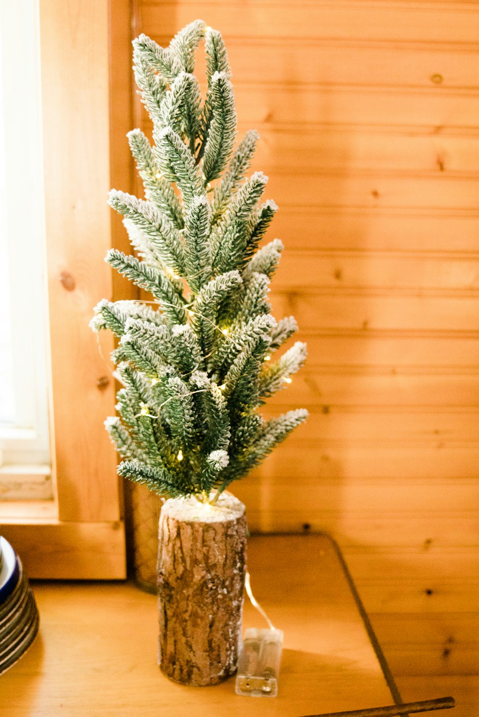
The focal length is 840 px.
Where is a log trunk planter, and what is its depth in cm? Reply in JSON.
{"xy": [200, 588], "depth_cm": 68.0}
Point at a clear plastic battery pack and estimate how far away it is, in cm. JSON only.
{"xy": [259, 662], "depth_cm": 71.4}
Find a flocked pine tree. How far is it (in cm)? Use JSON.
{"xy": [196, 285], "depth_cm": 67.5}
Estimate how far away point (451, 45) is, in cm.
87.9
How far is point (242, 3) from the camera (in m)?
0.851
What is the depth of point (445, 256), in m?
0.925
